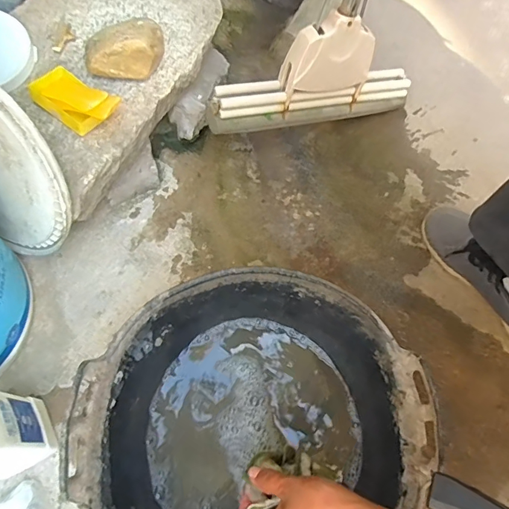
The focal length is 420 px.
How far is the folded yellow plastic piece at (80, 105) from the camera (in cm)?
60.1
